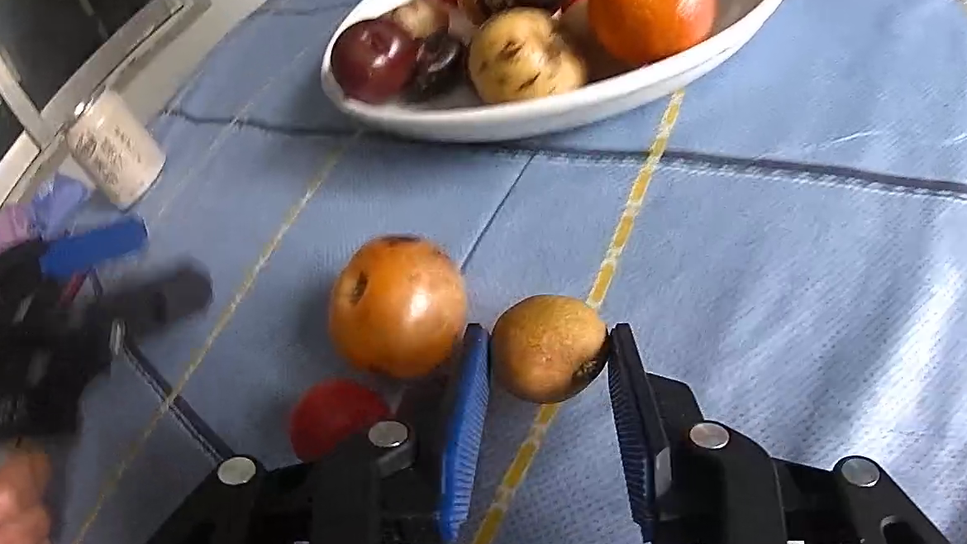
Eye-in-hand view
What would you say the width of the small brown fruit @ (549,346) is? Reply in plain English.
For the small brown fruit @ (549,346), the width is 2.6 cm.
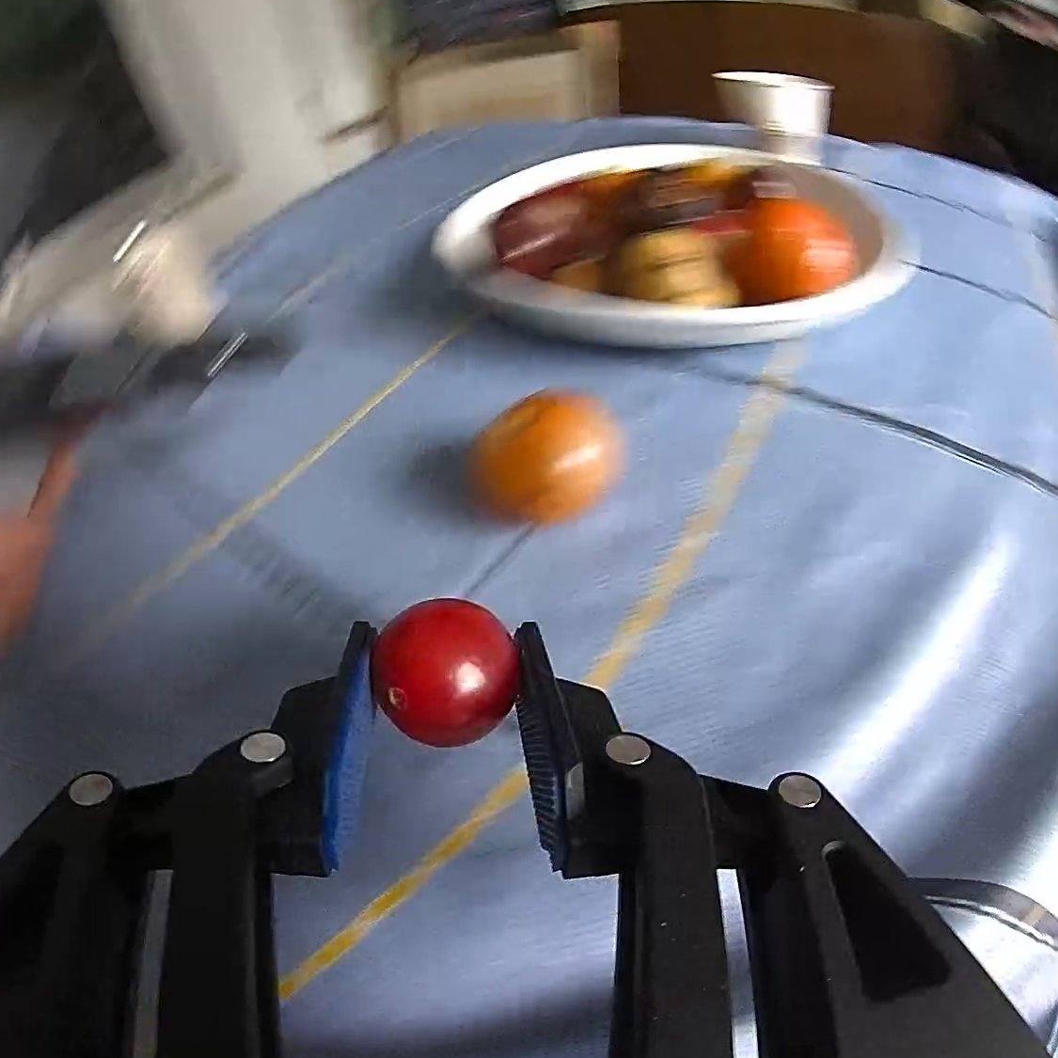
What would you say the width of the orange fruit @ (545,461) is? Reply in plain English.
For the orange fruit @ (545,461), the width is 4.8 cm.
